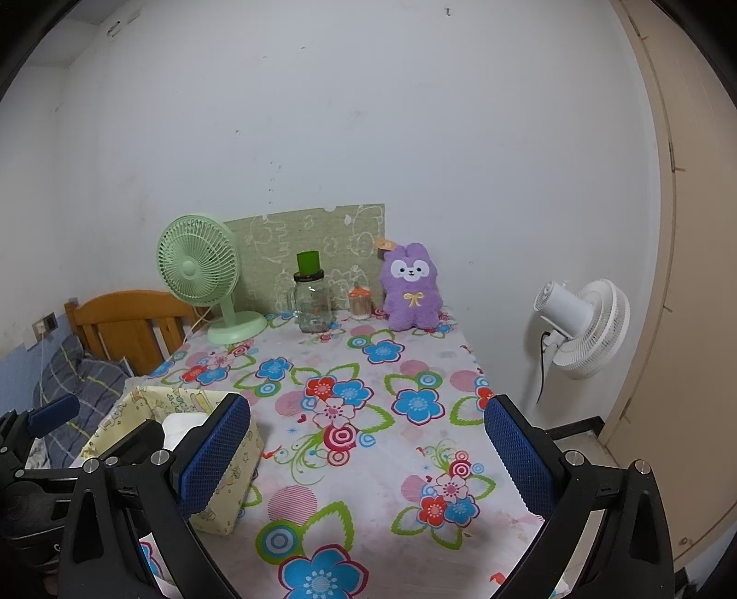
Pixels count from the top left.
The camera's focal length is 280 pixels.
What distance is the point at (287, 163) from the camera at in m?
0.643 m
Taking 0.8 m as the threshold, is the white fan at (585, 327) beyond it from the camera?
No
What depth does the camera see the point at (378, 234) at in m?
0.716 m
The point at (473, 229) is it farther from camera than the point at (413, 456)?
Yes
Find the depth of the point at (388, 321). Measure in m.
0.659 m
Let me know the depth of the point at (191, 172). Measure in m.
0.641 m
